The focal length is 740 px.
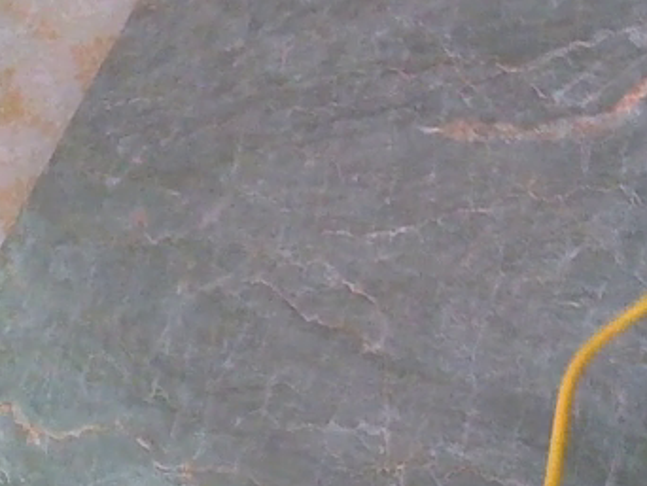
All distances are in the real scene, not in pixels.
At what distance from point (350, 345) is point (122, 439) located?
16.3 cm

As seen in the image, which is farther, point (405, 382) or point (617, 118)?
point (405, 382)

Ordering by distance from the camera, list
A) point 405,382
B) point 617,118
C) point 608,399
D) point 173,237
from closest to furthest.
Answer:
point 608,399 → point 617,118 → point 405,382 → point 173,237

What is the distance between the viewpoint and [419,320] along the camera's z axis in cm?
30.1

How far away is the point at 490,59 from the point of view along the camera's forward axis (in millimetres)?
328

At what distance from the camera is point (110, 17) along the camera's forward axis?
0.681 m

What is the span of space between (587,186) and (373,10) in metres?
0.179

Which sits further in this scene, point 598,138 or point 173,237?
point 173,237

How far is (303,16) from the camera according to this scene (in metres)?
0.442

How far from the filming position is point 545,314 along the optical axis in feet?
0.860

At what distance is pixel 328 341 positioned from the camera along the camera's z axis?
0.332 m

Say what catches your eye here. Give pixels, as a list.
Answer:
- yellow cable [564,409]

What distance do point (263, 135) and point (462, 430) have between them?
0.722ft

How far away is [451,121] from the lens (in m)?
0.330

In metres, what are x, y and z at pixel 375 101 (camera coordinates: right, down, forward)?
(0.026, -0.070, 0.370)

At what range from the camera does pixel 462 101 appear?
13.02 inches

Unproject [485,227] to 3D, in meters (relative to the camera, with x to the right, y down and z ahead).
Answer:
(0.066, -0.006, 0.296)

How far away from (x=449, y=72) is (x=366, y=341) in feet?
0.426
